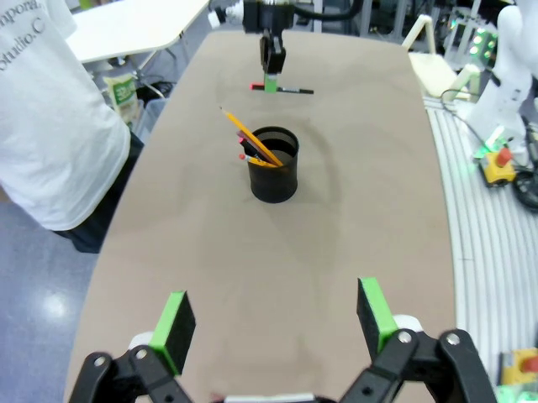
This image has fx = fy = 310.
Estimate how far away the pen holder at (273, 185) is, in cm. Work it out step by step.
Physical size ≈ 12.5 cm
Edges: (271, 202), (274, 127)
Size in the image = √((274 − 271)² + (202 − 127)²) = 75 px
Depth = focal length × physical size ÷ size in the image = 310 × 12.5 ÷ 75 = 51.7 cm
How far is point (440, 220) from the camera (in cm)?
48.2
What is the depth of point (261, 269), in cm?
45.9
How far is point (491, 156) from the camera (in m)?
0.643
